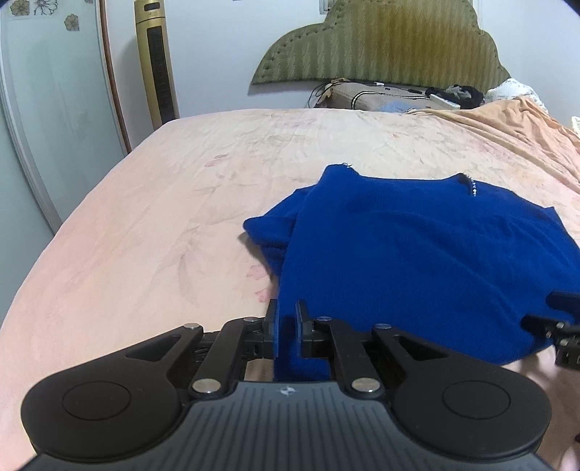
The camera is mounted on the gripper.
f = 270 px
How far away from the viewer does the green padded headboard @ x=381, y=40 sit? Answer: 112.7 cm
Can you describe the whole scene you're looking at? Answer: I'm looking at a bed covered with a pale pink sheet, with a blue piece of fabric spread on it near my black gripper. A green padded headboard stands at the far end, with a few items lying in front of it. A tall gold and black appliance and a glass panel are toward the left.
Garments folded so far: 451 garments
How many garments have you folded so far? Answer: 451 garments.
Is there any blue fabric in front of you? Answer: Yes, a piece of blue fabric is lying in front of me.
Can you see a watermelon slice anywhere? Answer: No, there isn't one.
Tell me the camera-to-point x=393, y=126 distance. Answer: 55.3 cm
